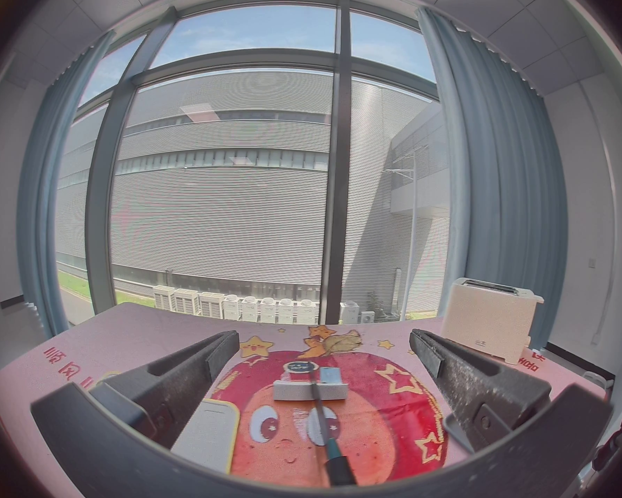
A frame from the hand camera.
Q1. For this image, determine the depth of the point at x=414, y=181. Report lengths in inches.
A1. ~32.0 in

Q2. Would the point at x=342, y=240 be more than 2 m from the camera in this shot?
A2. No

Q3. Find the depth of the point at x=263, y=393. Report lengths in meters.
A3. ~0.251 m

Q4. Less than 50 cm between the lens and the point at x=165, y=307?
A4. No

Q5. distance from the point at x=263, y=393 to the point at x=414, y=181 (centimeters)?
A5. ~100.8 cm

